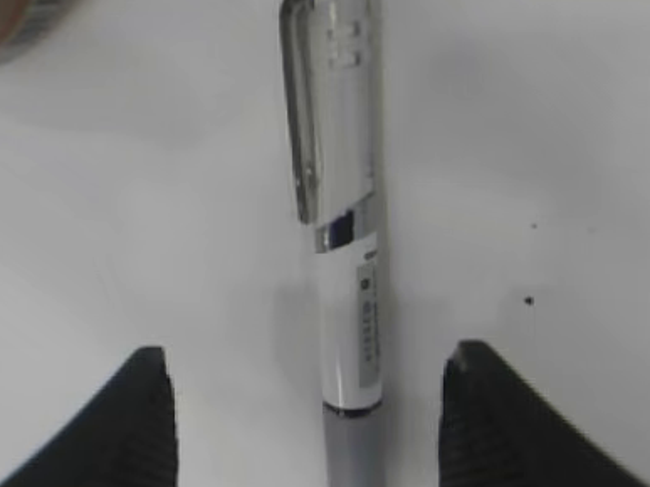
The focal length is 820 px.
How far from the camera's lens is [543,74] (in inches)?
5.64

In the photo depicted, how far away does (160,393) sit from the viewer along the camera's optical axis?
106 millimetres

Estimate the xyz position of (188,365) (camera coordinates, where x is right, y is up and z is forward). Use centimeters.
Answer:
(-2.8, -2.5, 17.2)

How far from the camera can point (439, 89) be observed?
0.481 ft

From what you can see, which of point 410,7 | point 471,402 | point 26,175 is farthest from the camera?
point 26,175

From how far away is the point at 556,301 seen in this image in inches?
6.16

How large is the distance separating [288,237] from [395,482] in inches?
2.23

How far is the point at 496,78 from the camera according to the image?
0.474 feet

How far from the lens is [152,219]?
16.2 centimetres

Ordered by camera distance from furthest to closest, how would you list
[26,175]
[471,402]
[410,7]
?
1. [26,175]
2. [410,7]
3. [471,402]

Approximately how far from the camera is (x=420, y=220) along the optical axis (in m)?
0.155

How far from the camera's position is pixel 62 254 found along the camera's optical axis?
0.550 ft

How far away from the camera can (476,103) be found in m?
0.146

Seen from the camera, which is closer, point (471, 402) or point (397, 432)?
point (471, 402)

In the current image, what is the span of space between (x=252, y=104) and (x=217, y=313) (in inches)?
1.71

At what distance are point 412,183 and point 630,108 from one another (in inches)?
1.57

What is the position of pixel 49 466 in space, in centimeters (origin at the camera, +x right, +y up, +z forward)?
(-2.8, -2.3, 8.6)

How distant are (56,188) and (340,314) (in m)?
0.062

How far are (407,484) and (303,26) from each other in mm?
96

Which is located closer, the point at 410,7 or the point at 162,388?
the point at 162,388

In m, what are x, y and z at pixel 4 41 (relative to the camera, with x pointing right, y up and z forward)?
(-0.050, 0.032, 0.127)

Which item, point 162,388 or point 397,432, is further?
point 397,432

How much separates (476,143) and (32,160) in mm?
86
